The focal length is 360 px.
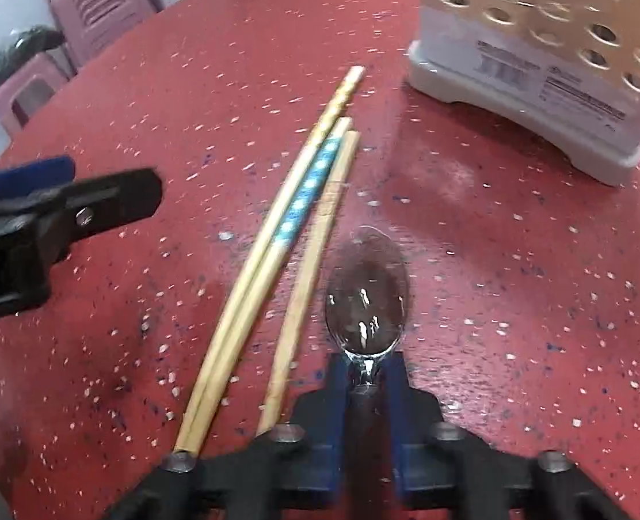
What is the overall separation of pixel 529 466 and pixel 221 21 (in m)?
0.42

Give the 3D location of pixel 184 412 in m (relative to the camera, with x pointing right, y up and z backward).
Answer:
(-0.061, -0.065, -0.136)

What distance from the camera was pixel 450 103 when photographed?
200 mm

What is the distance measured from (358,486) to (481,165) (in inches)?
6.65

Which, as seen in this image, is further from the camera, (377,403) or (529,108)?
(529,108)

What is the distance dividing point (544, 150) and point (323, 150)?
0.436 ft

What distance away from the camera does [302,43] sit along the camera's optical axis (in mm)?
253

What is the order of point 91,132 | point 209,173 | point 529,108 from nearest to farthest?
point 529,108 → point 209,173 → point 91,132

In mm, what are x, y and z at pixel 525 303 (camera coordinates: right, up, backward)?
(91, -19, -138)

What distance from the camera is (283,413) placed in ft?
0.44

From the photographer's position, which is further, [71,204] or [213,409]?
[213,409]

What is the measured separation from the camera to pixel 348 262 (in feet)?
0.47

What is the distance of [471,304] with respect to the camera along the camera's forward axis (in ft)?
0.47

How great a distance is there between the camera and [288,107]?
21.3 cm

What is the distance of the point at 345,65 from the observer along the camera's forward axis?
0.755 ft

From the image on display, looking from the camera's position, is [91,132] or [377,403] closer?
[377,403]

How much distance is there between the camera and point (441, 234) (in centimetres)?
15.9

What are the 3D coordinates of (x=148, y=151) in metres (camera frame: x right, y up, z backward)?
(-0.119, 0.074, -0.215)

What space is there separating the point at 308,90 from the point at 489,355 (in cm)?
19.4

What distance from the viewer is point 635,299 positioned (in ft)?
0.42

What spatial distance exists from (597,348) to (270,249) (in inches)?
6.31

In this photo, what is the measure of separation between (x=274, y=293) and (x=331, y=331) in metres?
0.04

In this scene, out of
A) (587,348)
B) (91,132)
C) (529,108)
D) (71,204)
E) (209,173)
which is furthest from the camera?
(91,132)
